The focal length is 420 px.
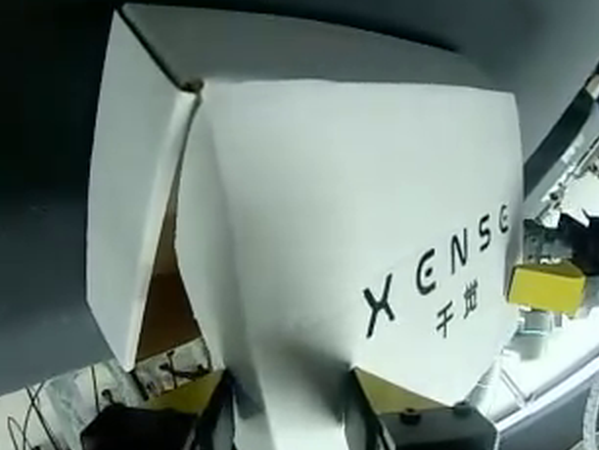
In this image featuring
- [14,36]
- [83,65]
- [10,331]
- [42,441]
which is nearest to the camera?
[14,36]

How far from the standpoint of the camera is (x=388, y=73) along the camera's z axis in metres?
0.12

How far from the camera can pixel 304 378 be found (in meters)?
0.11

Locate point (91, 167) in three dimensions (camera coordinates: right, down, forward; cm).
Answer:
(-6.8, -1.9, 12.2)

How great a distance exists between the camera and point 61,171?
11.7 cm

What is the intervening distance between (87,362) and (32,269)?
0.10 m

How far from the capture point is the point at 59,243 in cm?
13.8

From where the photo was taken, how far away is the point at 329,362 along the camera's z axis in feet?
0.38

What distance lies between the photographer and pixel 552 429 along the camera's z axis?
3591 mm

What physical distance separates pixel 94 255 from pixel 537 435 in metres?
5.05

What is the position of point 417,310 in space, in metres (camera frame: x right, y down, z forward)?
(0.044, 0.032, 0.148)

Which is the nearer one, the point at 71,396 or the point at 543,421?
the point at 71,396

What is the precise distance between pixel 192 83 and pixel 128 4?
4.3 centimetres

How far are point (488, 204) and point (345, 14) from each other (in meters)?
0.11

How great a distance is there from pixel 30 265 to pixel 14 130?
0.06 meters

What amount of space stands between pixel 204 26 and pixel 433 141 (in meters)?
0.08

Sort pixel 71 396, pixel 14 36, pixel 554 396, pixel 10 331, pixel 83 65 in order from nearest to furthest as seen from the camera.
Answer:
pixel 14 36, pixel 83 65, pixel 10 331, pixel 71 396, pixel 554 396

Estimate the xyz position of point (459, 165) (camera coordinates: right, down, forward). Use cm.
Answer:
(6.3, -2.4, 15.3)

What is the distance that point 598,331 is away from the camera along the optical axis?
3527 mm

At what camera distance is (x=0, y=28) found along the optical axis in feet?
0.24

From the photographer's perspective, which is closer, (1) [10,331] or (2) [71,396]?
(1) [10,331]

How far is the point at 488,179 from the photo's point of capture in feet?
0.59

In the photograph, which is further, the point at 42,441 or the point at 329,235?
the point at 42,441
